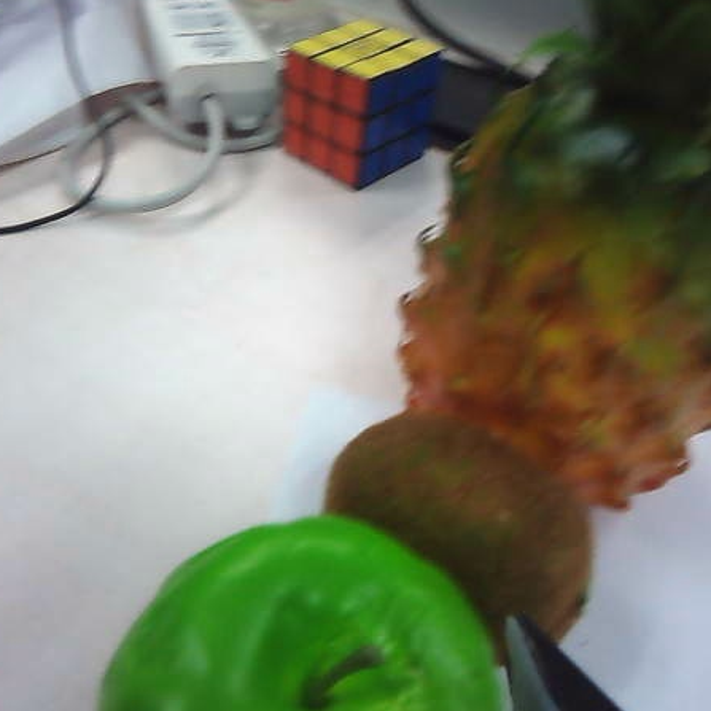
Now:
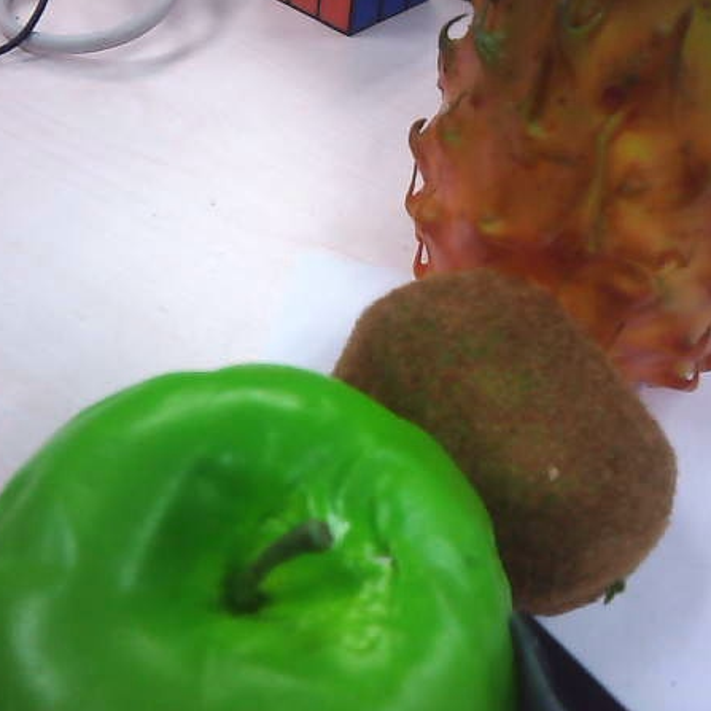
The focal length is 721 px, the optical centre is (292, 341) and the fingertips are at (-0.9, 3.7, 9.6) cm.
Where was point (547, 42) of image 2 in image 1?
[488, 262]
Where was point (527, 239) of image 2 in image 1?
[485, 394]
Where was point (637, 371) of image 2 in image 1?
[580, 495]
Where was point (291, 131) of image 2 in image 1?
[307, 277]
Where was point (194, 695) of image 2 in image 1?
out of view
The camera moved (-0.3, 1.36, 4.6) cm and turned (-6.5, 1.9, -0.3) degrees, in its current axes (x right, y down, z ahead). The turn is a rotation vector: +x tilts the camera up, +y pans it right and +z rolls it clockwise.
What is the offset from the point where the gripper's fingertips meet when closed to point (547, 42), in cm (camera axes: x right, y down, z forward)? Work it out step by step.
In image 1: (488, 262)
Lens distortion: small
Corrected for the turn = (488, 262) rotated by (6.5, -1.9, 0.3) degrees = (467, 180)
Parallax in y = 180 - 42 = 138 px
Pixels from centre = 180 - 341 = -161 px
Depth = (focal length × move down - pixels from centre × move ahead) / parallax = (721 × 1.36 - (-161) × 4.6) / 138 = (980.56 - (-740.6)) / 138 = 1721.16 / 138 = 12.5 cm
Right of the camera = (x - centre x) × depth / focal length = (547 - 292) × 12.5 / 721 = 4.4 cm
Down from the camera = (y - centre y) × depth / focal length = (42 - 341) × 12.5 / 721 = -5.2 cm
Offset = (right, down, depth) - fingertips = (4.4, -5.2, 12.5) - (-0.9, 3.7, 9.6) = (5.3, -8.9, 2.9) cm
Is that point where the fingertips would close? no
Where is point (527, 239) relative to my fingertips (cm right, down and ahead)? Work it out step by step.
In image 1: (485, 394)
Lens distortion: small
Corrected for the turn = (485, 394) rotated by (6.5, -1.9, 0.3) degrees = (459, 313)
Parallax in y = 313 - 239 = 74 px
Pixels from centre = 313 - 341 = -28 px
Depth = (focal length × move down - pixels from centre × move ahead) / parallax = (721 × 1.36 - (-28) × 4.6) / 74 = (980.56 - (-128.8)) / 74 = 1109.36 / 74 = 15.0 cm
Right of the camera = (x - centre x) × depth / focal length = (527 - 292) × 15.0 / 721 = 4.9 cm
Down from the camera = (y - centre y) × depth / focal length = (239 - 341) × 15.0 / 721 = -2.1 cm
Offset = (right, down, depth) - fingertips = (4.9, -2.1, 15.0) - (-0.9, 3.7, 9.6) = (5.8, -5.8, 5.4) cm
Is that point where the fingertips would close? no
